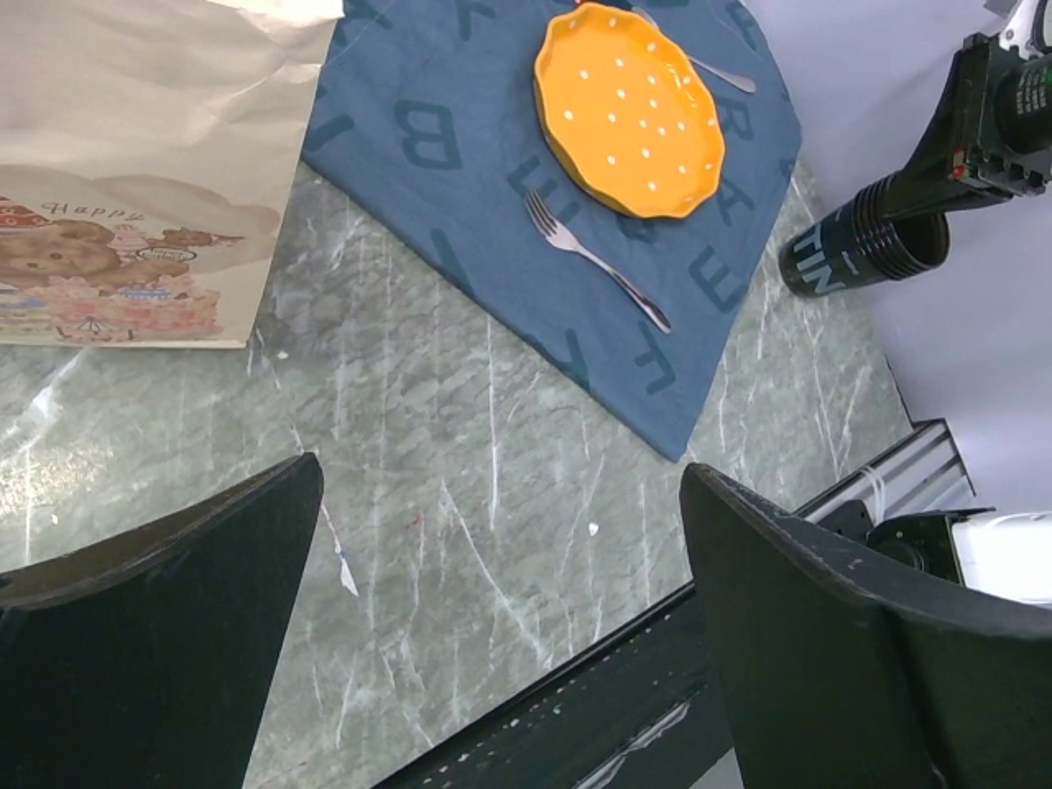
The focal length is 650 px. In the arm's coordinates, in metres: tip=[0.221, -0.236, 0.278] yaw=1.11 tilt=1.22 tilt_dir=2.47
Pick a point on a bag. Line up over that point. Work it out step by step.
Bag: at (155, 115)
Where the gripper would land: (289, 535)
Offset right in the image ≈ -0.084 m
Offset up in the image ≈ 0.088 m
Image right, in the arm's axes = (cos(yaw), sin(yaw)) = (cos(1.11), sin(1.11)) = (0.445, 0.896)
Image up, in the arm's axes = (-sin(yaw), cos(yaw)) = (-0.896, 0.445)
Move = offset right × image right + offset up × image up = -0.084 × (0.445, 0.896) + 0.088 × (-0.896, 0.445) = (-0.116, -0.036) m
Goal = tip + move = (0.221, -0.236) + (-0.116, -0.036) = (0.105, -0.272) m
Distance to move = √((-0.116)² + (-0.036)²) = 0.121 m
Lined up before moving (within 0.02 m)? 0.121 ≥ 0.02, so no
